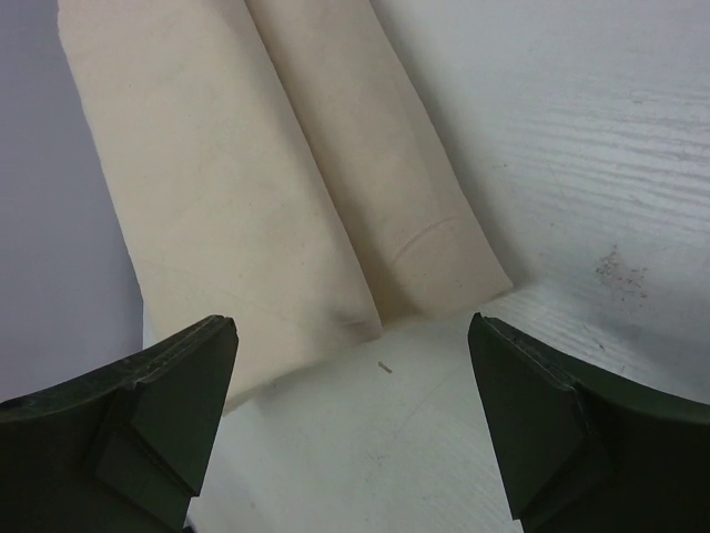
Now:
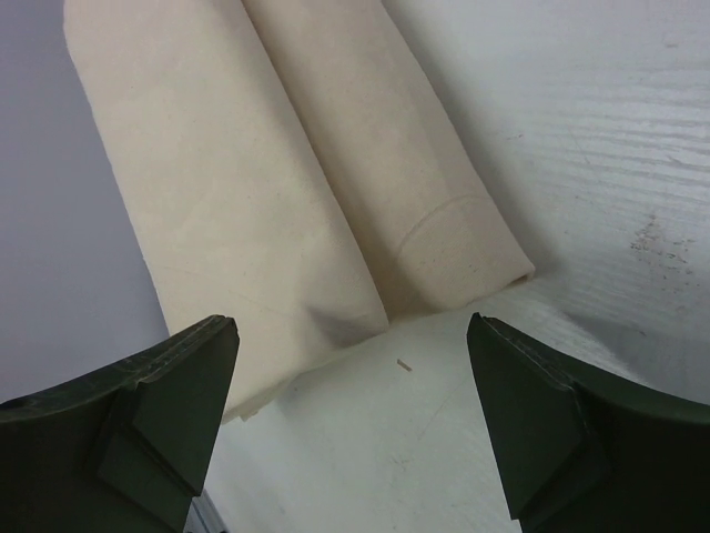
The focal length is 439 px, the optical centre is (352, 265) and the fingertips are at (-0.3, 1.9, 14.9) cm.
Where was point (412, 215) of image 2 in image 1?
[406, 232]
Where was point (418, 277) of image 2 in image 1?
[410, 288]
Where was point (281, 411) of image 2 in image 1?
[257, 407]
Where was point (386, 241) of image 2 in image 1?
[381, 254]
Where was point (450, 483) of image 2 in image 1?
[423, 478]
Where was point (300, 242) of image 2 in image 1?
[300, 250]
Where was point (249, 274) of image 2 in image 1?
[246, 277]
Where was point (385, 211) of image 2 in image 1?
[381, 226]
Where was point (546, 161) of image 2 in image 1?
[526, 190]
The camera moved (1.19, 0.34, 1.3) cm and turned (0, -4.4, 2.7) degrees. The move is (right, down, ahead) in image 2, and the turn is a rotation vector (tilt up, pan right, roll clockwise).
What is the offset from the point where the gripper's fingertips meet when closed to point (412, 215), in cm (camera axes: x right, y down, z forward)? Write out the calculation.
In image 1: (406, 232)
Lens distortion: small
Without the rotation = (406, 232) rotated by (0, 4.4, -2.7) degrees = (439, 228)
Disparity in x = 439 - 412 = 27 px
Pixels from centre = 439 - 352 = 87 px
Depth = (focal length * move right - pixels from centre * move ahead) / disparity = (439 * 1.19 - 87 * 1.3) / 27 = (522.41 - 113.1) / 27 = 409.31 / 27 = 15.2 cm
Right of the camera = (x - centre x) * depth / focal length = (412 - 352) * 15.2 / 439 = 2.1 cm
Down from the camera = (y - centre y) * depth / focal length = (215 - 265) * 15.2 / 439 = -1.7 cm
Offset = (right, down, depth) - fingertips = (2.1, -1.7, 15.2) - (-0.3, 1.9, 14.9) = (2.4, -3.6, 0.3) cm
If I closed now, would that point be between the fingertips? no
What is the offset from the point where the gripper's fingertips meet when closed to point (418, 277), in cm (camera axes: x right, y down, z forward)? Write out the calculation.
In image 1: (410, 288)
Lens distortion: small
Without the rotation = (410, 288) rotated by (0, 4.4, -2.7) degrees = (446, 285)
Disparity in x = 446 - 418 = 28 px
Pixels from centre = 446 - 352 = 94 px
Depth = (focal length * move right - pixels from centre * move ahead) / disparity = (439 * 1.19 - 94 * 1.3) / 28 = (522.41 - 122.2) / 28 = 400.21 / 28 = 14.3 cm
Right of the camera = (x - centre x) * depth / focal length = (418 - 352) * 14.3 / 439 = 2.1 cm
Down from the camera = (y - centre y) * depth / focal length = (277 - 265) * 14.3 / 439 = 0.4 cm
Offset = (right, down, depth) - fingertips = (2.1, 0.4, 14.3) - (-0.3, 1.9, 14.9) = (2.4, -1.5, -0.6) cm
If I closed now, would that point be between the fingertips? maybe
